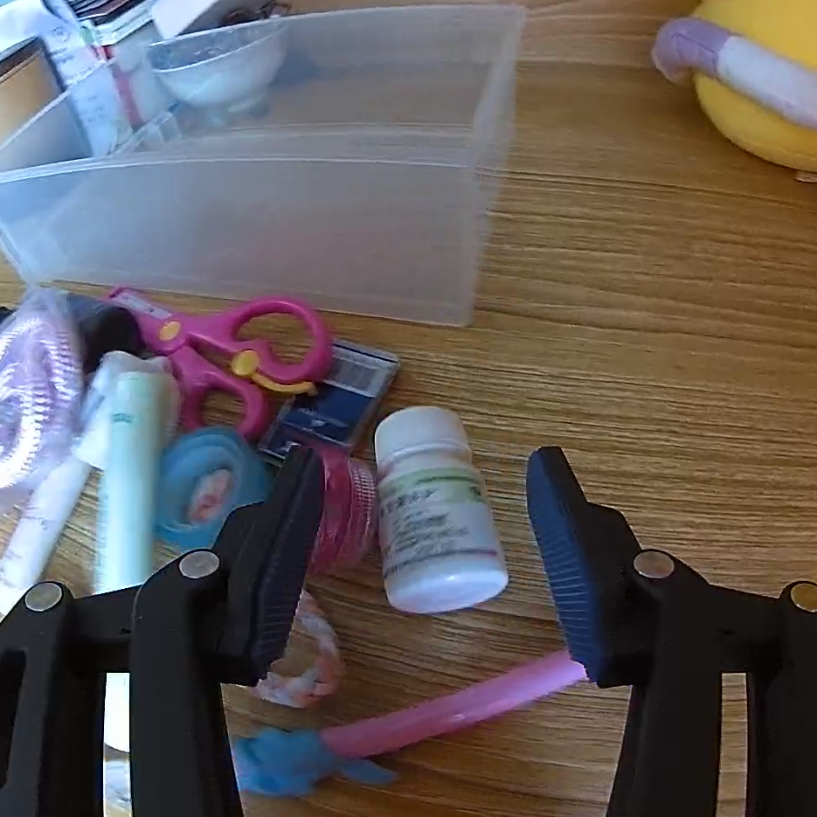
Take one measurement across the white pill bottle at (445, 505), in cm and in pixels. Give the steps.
Real span ≈ 2.5 cm
Opposite edges: (379, 522), (485, 496)
Span in pixels = √((485 - 379)² + (522 - 496)²) = 109 px
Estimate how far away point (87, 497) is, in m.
0.161
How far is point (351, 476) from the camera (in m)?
0.130
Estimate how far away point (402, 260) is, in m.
0.175
